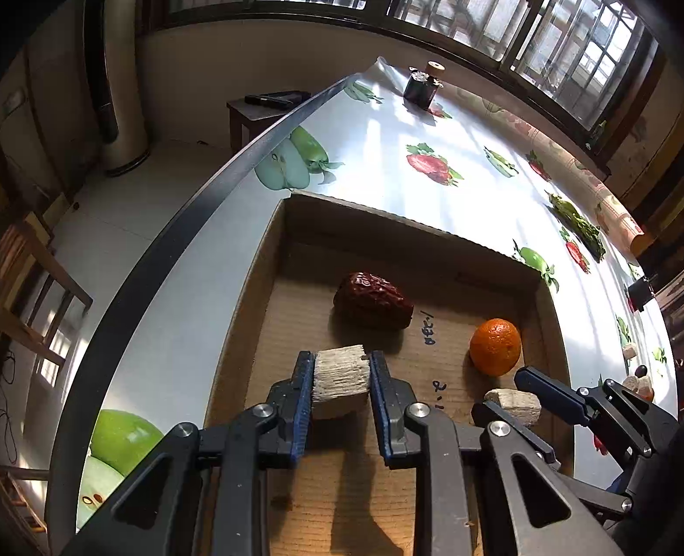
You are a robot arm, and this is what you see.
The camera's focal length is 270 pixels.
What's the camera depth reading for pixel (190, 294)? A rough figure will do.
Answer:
Approx. 12 cm
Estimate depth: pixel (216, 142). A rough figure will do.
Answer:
Approx. 134 cm
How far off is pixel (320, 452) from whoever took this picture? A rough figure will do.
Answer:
Approx. 11 cm
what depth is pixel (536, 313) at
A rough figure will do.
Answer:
Approx. 17 cm
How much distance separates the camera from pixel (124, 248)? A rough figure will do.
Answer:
Approx. 93 cm
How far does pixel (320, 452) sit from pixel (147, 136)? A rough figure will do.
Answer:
Approx. 202 cm
